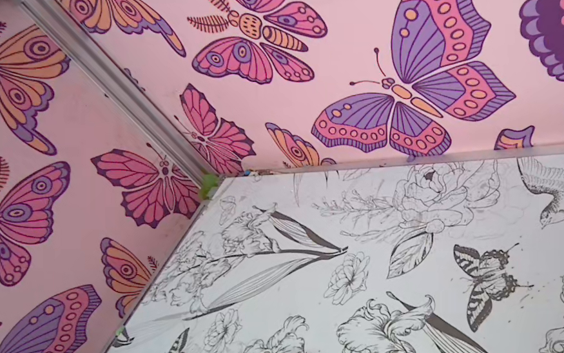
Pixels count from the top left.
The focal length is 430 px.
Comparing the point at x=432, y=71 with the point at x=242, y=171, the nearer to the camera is the point at x=432, y=71.
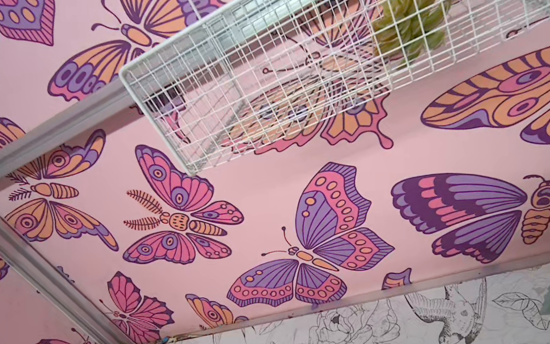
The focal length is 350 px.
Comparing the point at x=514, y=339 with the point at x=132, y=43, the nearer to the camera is the point at x=514, y=339.
